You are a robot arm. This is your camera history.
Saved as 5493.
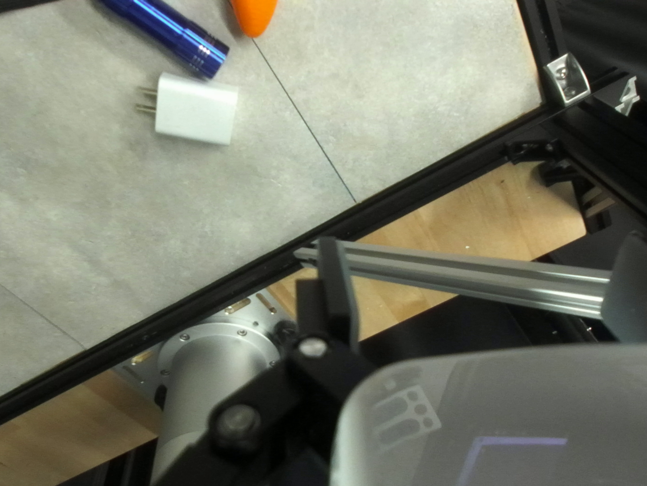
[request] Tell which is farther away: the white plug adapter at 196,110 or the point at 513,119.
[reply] point at 513,119
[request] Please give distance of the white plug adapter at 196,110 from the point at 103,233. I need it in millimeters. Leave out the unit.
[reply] 147
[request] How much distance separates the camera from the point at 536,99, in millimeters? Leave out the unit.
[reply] 372
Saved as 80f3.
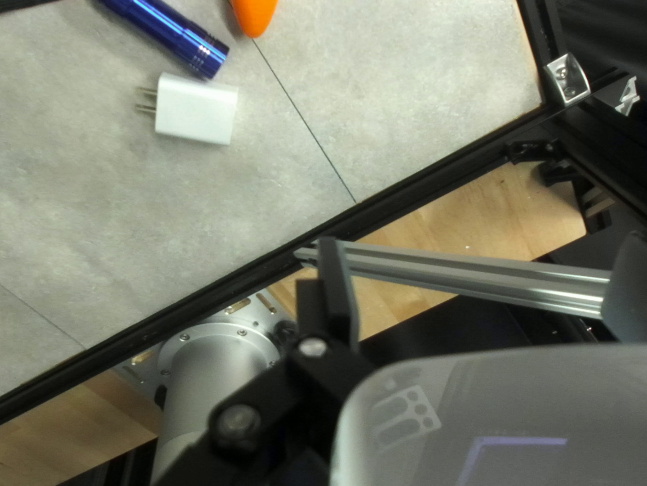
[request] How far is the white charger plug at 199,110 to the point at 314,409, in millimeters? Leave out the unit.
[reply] 265
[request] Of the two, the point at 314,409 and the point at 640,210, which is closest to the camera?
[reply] point at 314,409
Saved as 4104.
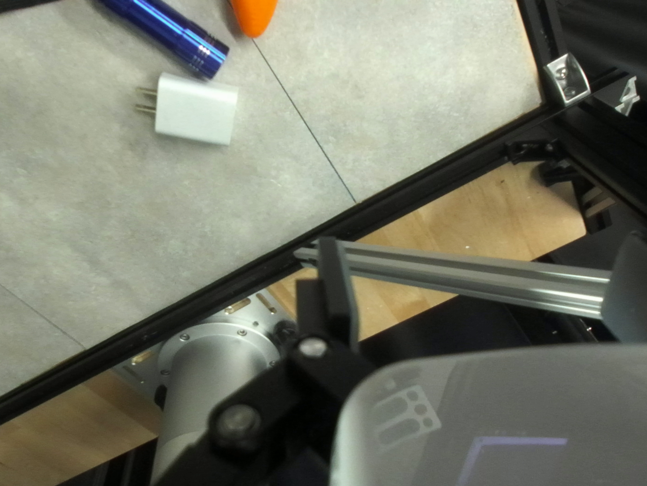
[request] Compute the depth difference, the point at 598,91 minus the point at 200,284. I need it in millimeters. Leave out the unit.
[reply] -83
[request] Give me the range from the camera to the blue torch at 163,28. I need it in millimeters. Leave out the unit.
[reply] 298
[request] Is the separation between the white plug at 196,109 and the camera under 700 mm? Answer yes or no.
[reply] yes
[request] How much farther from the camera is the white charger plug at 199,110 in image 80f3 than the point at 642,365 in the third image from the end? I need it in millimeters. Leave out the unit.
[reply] 242
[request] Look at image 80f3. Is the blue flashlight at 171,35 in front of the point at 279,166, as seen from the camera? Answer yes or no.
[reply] yes
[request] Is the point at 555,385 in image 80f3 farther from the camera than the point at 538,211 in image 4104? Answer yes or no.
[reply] no
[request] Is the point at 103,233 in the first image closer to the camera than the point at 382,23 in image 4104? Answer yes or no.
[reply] no
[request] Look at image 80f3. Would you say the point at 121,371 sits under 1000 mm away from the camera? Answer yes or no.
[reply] yes
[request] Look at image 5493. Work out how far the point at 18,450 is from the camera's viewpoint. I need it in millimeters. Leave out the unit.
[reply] 543
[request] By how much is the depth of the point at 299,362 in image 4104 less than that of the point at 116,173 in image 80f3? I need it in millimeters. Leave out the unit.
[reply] 266
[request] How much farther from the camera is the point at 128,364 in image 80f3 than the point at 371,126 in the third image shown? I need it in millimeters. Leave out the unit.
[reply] 96
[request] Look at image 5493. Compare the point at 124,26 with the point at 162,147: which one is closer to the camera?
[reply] point at 124,26
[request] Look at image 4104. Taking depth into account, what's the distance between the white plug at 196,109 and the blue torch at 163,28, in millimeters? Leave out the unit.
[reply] 53
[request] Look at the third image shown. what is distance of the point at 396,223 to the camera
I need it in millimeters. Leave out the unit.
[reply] 422
